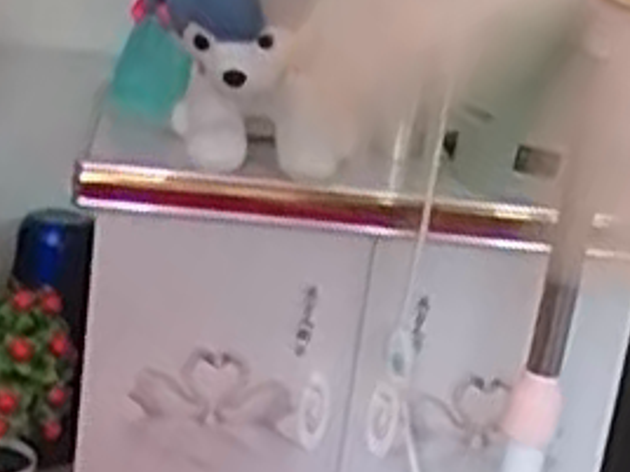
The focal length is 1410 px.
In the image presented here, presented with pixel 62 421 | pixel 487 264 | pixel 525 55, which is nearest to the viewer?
pixel 525 55

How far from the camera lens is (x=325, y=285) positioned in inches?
49.84

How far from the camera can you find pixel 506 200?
4.112 feet

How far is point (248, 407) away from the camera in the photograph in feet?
4.263

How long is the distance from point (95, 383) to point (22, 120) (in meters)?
0.281

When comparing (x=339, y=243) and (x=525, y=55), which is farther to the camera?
(x=339, y=243)

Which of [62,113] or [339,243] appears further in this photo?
[62,113]

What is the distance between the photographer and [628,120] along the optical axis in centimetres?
97.4

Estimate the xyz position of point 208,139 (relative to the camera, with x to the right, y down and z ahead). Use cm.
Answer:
(-9.4, -8.5, 124.1)

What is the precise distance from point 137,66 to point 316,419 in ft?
1.274

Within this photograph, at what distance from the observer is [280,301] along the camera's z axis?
1.276 metres

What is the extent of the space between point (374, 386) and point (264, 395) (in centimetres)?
10.3

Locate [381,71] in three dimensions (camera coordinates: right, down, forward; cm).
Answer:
(6.0, -14.8, 128.0)

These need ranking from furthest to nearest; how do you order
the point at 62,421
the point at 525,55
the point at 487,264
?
the point at 62,421 > the point at 487,264 > the point at 525,55

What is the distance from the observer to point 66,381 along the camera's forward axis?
52.25 inches

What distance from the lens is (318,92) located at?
4.549 feet

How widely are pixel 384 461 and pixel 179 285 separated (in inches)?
9.93

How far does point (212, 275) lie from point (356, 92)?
22.4cm

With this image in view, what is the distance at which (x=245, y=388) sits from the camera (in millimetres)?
1296

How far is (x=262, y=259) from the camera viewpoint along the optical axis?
1263 mm

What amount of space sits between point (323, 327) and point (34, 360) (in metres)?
0.273

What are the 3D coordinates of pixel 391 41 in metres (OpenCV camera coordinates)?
(0.067, -0.171, 1.247)

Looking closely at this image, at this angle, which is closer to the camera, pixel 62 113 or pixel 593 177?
pixel 593 177
